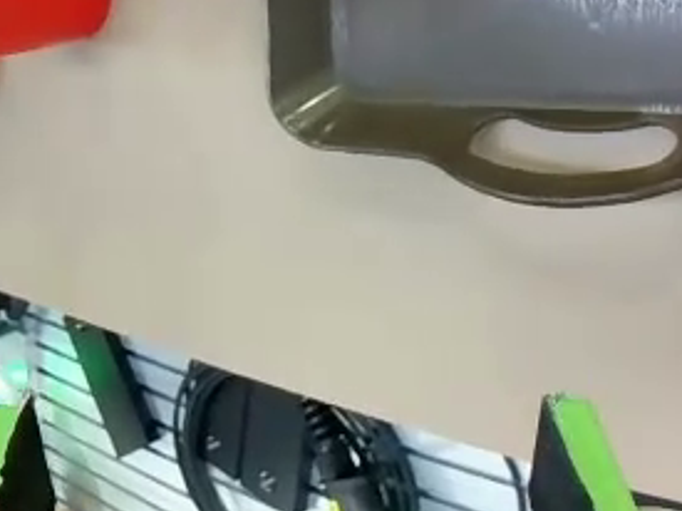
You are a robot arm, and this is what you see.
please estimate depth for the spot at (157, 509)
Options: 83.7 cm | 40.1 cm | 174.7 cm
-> 83.7 cm
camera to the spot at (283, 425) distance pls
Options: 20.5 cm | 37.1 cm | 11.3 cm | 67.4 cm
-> 67.4 cm
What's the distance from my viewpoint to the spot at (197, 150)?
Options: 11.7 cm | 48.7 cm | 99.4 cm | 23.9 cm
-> 48.7 cm
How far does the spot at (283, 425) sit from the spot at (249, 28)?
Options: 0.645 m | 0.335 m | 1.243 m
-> 0.335 m
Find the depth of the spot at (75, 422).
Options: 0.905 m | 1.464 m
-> 0.905 m
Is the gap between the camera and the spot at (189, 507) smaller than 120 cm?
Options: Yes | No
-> Yes
